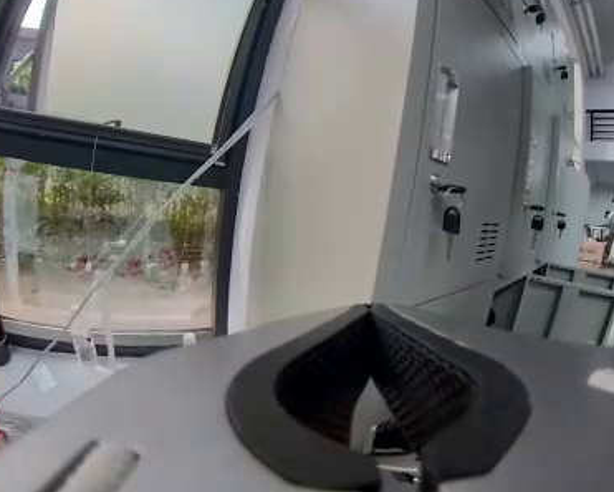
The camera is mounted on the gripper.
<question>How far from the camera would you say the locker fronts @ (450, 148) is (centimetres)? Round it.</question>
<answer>Roughly 22 cm</answer>
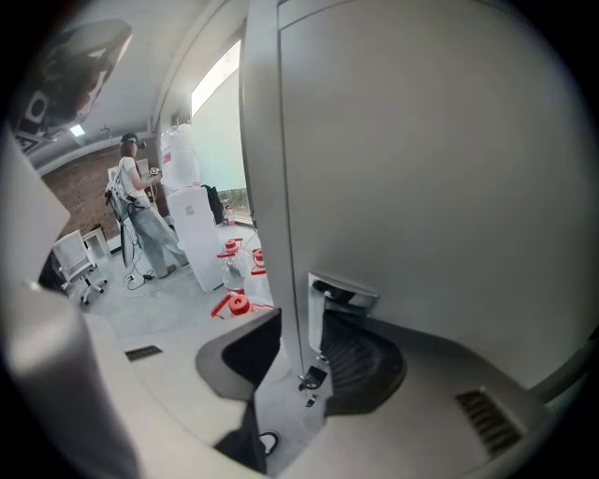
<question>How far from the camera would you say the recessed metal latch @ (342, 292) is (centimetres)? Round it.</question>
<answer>Roughly 9 cm</answer>
